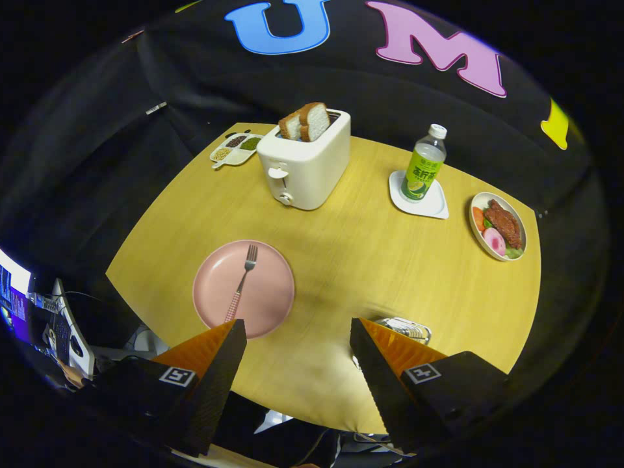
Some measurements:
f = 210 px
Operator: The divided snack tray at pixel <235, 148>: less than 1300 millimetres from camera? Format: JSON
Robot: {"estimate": true}
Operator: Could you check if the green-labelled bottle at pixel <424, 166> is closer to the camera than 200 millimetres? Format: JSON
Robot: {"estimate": false}
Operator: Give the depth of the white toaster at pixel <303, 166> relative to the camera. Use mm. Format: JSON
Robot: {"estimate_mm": 331}
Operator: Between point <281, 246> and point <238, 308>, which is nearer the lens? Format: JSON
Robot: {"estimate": "point <238, 308>"}
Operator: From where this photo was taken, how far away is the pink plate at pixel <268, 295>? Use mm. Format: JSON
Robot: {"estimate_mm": 359}
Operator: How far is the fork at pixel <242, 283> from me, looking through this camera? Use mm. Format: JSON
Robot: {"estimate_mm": 375}
